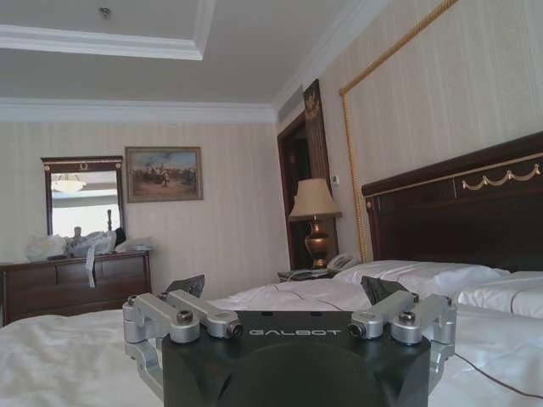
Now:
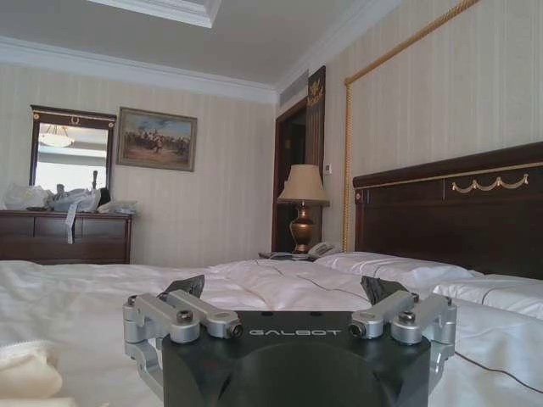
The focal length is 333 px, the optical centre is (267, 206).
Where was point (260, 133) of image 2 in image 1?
[264, 152]
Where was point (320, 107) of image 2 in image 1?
[318, 120]
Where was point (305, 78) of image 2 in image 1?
[300, 93]
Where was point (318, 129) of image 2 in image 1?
[320, 142]
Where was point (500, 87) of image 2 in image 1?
[495, 80]
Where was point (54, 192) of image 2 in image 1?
[72, 237]
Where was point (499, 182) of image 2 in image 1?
[510, 176]
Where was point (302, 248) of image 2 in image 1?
[320, 262]
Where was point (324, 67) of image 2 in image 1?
[317, 80]
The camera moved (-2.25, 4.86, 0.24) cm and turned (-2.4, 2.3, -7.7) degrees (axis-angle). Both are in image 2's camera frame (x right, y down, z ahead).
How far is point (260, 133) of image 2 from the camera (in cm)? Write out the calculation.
Match in image 1: (264, 152)
Lens distortion: small
Without the rotation = (264, 152) rotated by (2.4, -2.3, 7.7) degrees = (259, 137)
Parallax in y = 137 - 133 = 4 px, too small to triangulate
Estimated depth: about 404.6 cm
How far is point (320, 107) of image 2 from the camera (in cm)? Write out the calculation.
Match in image 1: (318, 120)
Lens distortion: small
Without the rotation = (318, 120) rotated by (2.4, -2.3, 7.7) degrees = (317, 112)
Parallax in y = 112 - 107 = 5 px, too small to triangulate
Estimated depth: about 300.6 cm
